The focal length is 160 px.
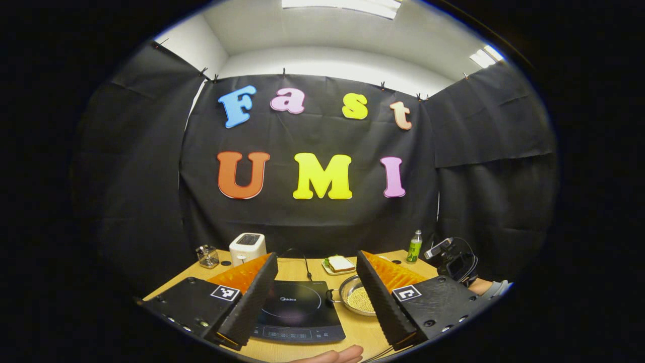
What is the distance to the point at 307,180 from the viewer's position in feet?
2.916

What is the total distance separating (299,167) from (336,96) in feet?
2.010

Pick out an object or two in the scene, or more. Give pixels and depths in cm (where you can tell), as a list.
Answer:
- sandwich (339, 264): 62.0 cm
- flat black induction cooktop (298, 311)
- pale wooden table (293, 269): 61.0 cm
- shiny round steel pot (352, 298)
- green plastic bottle (414, 247): 58.6 cm
- white toaster (247, 248): 50.7 cm

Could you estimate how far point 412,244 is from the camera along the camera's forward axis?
23.48 inches

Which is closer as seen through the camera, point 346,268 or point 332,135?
point 346,268

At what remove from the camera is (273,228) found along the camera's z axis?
2.648ft

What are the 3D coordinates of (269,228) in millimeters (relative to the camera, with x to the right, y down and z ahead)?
(-275, 273, 803)

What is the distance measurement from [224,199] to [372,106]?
1.158m

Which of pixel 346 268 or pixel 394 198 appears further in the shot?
pixel 394 198

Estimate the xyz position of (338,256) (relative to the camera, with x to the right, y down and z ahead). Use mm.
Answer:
(87, 397, 697)

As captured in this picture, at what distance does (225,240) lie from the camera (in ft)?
2.492

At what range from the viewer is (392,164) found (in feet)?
3.070

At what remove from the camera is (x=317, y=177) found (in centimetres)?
89.8

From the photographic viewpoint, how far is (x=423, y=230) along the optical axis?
2.984 feet

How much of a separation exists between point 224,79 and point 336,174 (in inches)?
48.41

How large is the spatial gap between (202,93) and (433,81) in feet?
7.189

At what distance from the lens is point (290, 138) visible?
90.4cm
